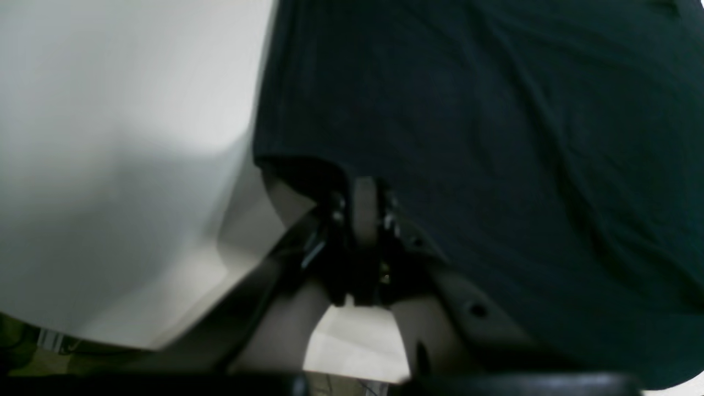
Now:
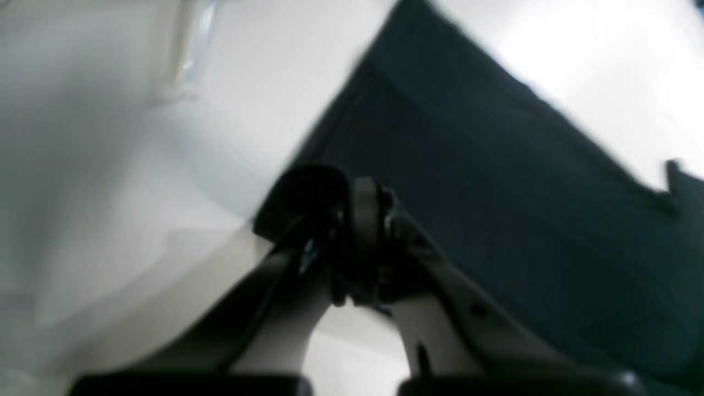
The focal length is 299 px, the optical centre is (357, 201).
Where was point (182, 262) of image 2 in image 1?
[143, 123]
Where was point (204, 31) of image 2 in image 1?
out of view
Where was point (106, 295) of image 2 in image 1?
[80, 165]
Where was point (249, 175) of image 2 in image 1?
[186, 31]
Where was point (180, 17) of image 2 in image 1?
out of view
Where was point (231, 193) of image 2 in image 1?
[172, 52]
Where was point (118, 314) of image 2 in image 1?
[97, 179]
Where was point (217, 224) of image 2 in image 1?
[167, 83]
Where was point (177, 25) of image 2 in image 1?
out of view
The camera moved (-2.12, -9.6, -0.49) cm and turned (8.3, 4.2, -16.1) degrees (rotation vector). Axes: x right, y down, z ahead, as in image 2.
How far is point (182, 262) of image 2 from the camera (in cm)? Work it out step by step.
Same point in image 1: (143, 123)
Lens distortion: small
Corrected for the turn = (143, 123) rotated by (-8.3, -4.2, 16.1) degrees = (143, 105)
Parallax in y = 105 - 262 = -157 px
Pixels from centre = 105 - 201 = -96 px
Depth = (focal length * move down - pixels from centre * move ahead) / parallax = (299 * (-9.6) - (-96) * (-0.49)) / (-157) = (-2870.4 - 47.04) / (-157) = -2917.44 / (-157) = 18.6 cm
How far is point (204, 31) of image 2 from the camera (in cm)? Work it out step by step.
Same point in image 1: out of view, so can't triangulate
Depth by eye: about 22.4 cm
